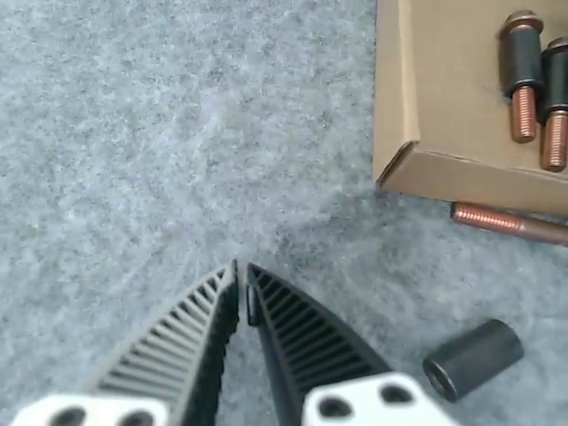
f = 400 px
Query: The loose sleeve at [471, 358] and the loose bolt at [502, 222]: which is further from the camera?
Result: The loose bolt sits farther back.
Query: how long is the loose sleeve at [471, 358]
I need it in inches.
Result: I make the loose sleeve at [471, 358] about 1.4 inches.
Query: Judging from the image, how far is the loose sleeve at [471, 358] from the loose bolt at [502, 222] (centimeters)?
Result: Around 6.2 centimeters, point to point.
